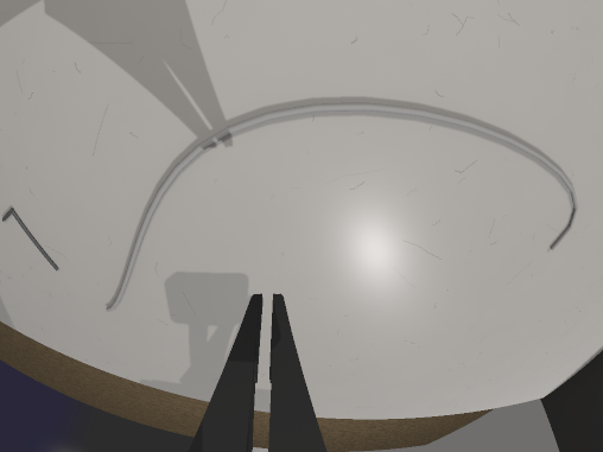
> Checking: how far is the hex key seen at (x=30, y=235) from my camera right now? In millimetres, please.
156
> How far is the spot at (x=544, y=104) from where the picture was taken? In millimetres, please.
121
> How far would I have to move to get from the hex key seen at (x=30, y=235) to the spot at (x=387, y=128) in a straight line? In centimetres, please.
26
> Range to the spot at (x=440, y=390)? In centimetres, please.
33
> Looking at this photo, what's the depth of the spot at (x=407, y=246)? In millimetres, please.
176
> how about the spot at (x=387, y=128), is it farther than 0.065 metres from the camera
Yes
